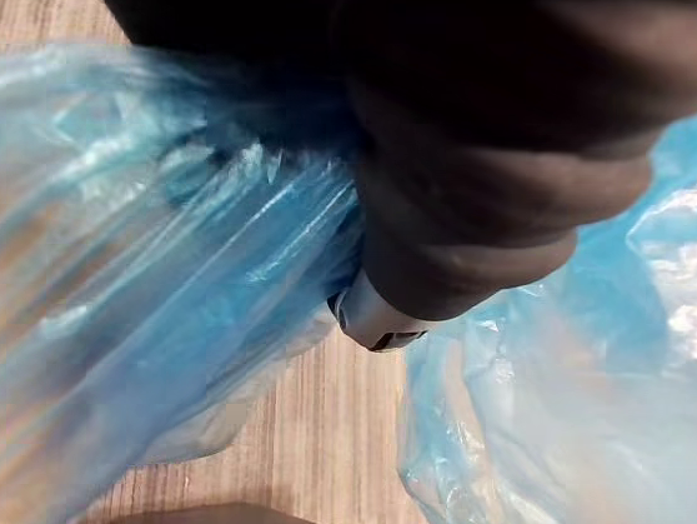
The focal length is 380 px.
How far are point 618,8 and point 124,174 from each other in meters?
0.101

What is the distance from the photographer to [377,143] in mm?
83

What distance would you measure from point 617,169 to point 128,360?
0.119 metres

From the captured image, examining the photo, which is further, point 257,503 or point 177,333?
point 257,503

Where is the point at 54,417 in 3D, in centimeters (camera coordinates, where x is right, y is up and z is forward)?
(-7.6, -4.0, 10.1)

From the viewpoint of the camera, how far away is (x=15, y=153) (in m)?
0.090

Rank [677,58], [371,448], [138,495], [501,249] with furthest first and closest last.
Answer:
1. [371,448]
2. [138,495]
3. [501,249]
4. [677,58]

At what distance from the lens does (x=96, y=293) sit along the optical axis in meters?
0.095

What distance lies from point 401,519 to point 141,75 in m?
0.996

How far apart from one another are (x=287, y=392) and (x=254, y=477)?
147 mm

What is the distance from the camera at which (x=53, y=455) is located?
0.104 m

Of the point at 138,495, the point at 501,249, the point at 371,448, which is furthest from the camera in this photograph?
the point at 371,448

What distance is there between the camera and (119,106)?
93 millimetres

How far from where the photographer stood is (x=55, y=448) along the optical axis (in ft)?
0.340

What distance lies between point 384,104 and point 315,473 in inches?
30.94

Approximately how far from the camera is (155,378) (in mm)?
105

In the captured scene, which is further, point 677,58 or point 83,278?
point 83,278

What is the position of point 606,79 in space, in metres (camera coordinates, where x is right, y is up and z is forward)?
(0.036, 0.026, 0.051)

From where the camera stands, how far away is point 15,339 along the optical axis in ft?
0.308

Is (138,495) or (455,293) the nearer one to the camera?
(455,293)

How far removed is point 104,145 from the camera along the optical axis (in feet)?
0.307

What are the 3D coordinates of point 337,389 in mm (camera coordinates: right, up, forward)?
(-23, -271, 791)

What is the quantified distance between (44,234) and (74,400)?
0.141 ft
